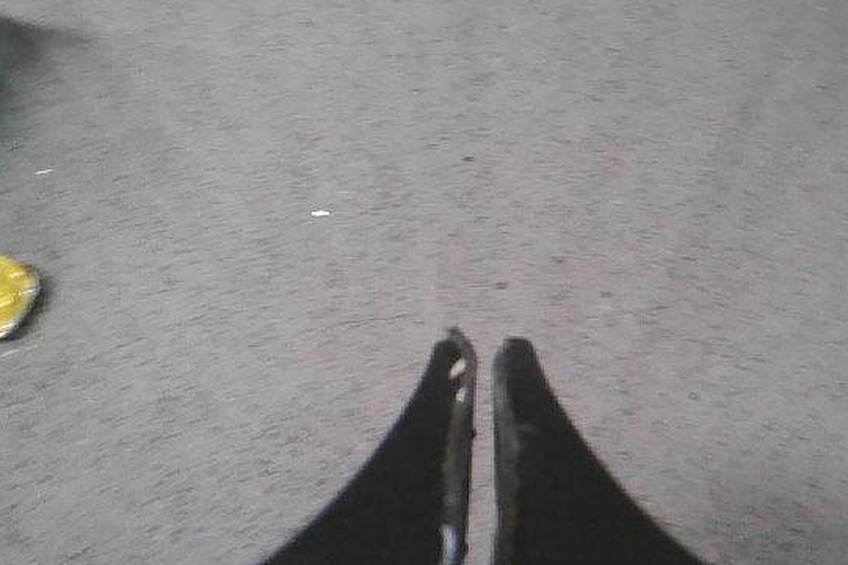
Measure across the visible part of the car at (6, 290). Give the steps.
Physical size ≈ 4.3 cm
Endpoints: (6, 256), (6, 335)
Apparent size = 335 − 256 = 79 px
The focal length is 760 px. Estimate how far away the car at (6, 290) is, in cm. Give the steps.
Depth = focal length × physical size / apparent size = 760 × 4.3 / 79 = 41.4 cm
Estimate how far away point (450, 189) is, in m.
0.480
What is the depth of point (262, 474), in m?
0.386
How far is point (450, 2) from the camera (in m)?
0.571
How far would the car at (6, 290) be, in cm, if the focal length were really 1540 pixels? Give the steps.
Depth = focal length × physical size / apparent size = 1540 × 4.3 / 79 = 83.8 cm
